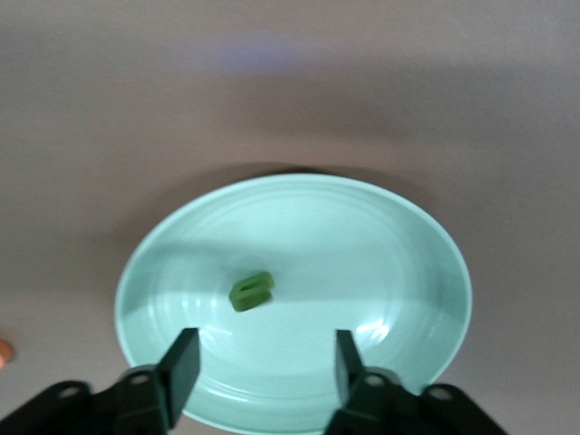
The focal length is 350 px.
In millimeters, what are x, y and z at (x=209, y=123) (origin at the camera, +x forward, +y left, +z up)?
(166, 39, 45)

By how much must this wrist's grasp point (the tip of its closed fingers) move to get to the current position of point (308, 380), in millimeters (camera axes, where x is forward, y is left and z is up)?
(87, -22, -56)

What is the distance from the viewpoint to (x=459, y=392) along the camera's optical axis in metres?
0.105

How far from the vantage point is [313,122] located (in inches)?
6.63

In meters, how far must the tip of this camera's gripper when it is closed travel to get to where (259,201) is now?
0.069

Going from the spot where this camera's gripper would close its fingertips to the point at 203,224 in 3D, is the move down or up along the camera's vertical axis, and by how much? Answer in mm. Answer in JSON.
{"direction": "up", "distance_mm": 57}

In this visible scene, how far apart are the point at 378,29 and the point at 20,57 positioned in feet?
0.505

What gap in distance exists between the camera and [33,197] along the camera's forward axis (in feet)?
0.587

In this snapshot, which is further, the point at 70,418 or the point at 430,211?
the point at 430,211

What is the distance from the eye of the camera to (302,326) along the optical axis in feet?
0.742

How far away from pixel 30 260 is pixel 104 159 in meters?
0.081

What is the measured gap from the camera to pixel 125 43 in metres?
0.148

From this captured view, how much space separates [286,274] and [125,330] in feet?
0.306

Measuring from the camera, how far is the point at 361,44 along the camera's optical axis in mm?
154

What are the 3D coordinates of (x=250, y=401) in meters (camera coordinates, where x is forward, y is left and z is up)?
(0.249, 0.030, -0.131)

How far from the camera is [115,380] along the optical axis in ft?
0.816

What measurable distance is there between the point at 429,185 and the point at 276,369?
16.0 centimetres

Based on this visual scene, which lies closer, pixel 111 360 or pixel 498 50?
pixel 498 50

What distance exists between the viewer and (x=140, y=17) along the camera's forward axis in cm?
14.4

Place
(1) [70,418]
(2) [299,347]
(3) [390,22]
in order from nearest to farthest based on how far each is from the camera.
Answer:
(1) [70,418]
(3) [390,22]
(2) [299,347]

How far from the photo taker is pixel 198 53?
15.2cm

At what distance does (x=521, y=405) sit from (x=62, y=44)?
39.7cm

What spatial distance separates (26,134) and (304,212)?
13.7 cm

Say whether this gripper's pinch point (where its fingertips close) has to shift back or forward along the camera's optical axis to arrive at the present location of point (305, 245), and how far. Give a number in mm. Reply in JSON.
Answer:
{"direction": "forward", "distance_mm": 30}

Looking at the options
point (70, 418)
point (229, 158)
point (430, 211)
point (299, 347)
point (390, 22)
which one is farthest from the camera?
point (299, 347)

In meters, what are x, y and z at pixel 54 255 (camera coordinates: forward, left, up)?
(0.196, 0.134, -0.020)

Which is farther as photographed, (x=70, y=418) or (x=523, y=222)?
(x=523, y=222)
